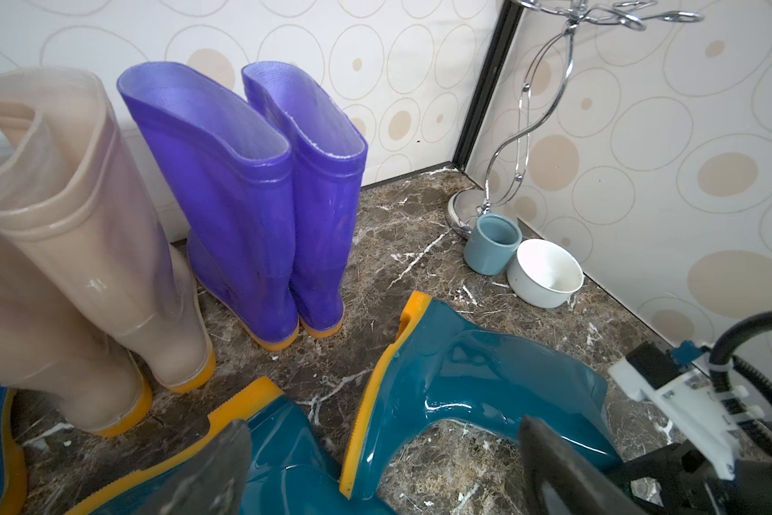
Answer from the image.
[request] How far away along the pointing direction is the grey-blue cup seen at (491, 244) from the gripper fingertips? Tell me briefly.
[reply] 37.3 centimeters more.
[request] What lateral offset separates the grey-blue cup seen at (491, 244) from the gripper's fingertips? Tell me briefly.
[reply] 17.0 centimeters to the right, roughly.
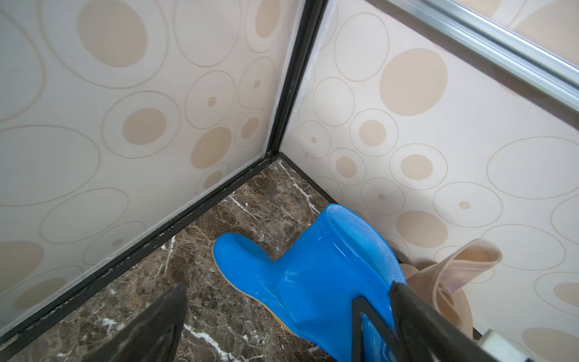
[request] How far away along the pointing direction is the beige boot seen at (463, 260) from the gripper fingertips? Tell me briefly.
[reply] 12.7 centimeters more.
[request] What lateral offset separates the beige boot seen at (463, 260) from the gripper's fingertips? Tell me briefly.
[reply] 22.8 centimeters to the right, roughly.
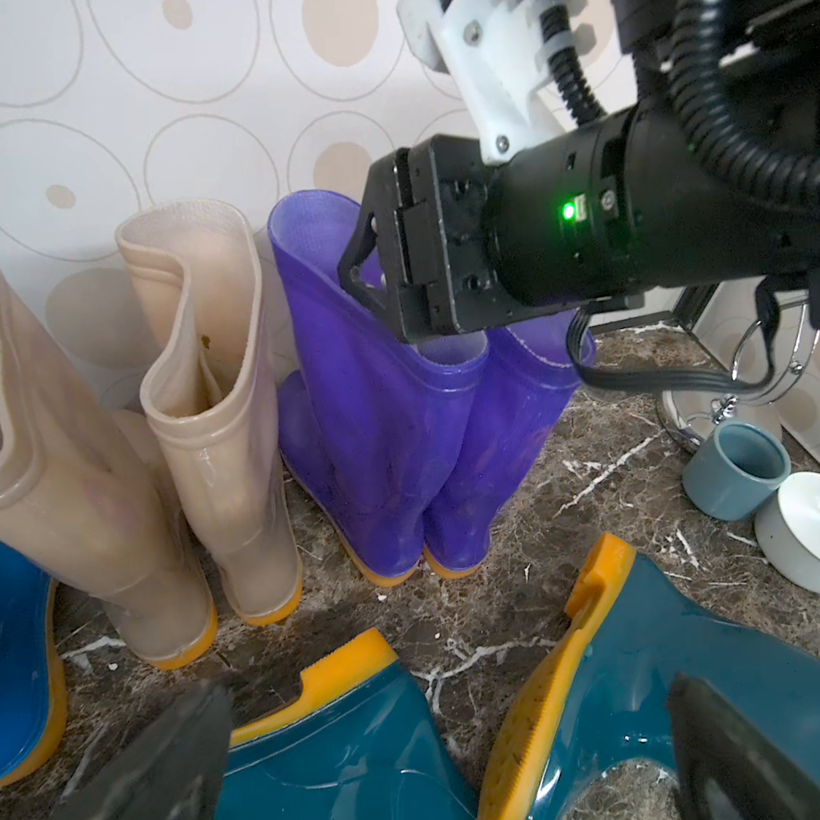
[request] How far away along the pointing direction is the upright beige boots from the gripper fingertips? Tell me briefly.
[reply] 10.3 centimeters more.
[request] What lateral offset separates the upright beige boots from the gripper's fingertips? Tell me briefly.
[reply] 15.6 centimeters to the left, roughly.
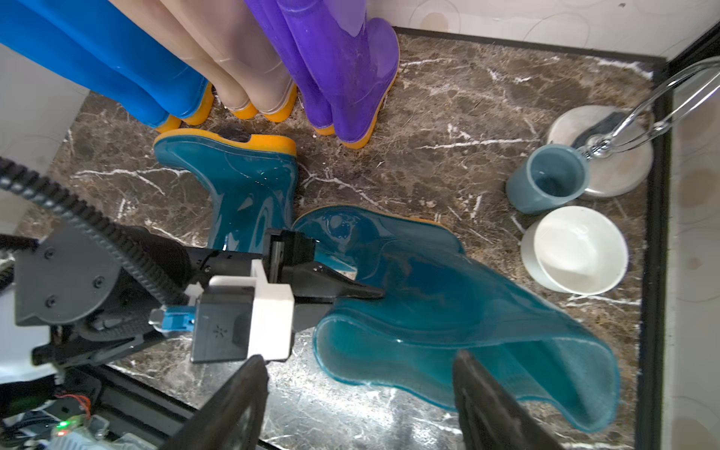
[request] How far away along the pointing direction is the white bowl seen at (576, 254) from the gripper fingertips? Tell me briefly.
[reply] 24.6 centimeters more.
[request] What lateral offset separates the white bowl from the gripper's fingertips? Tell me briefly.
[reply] 31.2 centimeters to the right, roughly.
